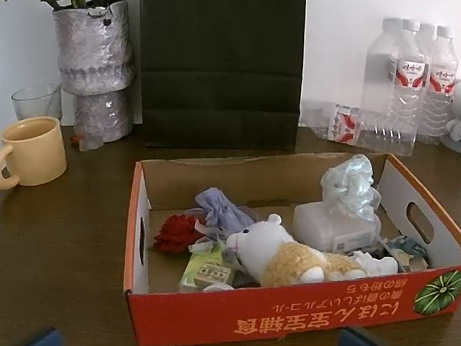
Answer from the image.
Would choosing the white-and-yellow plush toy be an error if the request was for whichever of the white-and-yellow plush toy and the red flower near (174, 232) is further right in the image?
No.
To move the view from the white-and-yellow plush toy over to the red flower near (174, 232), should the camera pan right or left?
Left.
